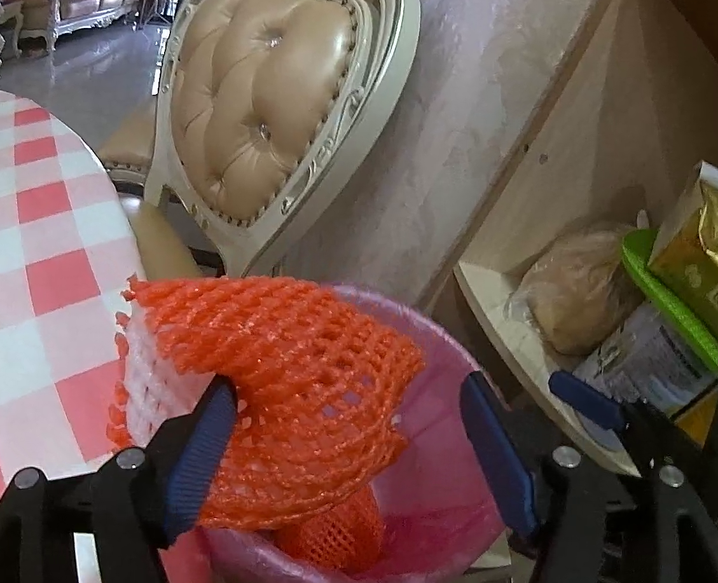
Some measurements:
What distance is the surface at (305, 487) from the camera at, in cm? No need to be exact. 12 cm
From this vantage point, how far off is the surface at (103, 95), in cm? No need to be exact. 208 cm
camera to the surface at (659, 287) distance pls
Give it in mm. 218 mm
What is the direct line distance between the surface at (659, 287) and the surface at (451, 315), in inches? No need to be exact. 9 in
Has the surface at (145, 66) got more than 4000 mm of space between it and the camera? no
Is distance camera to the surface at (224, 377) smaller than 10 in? yes
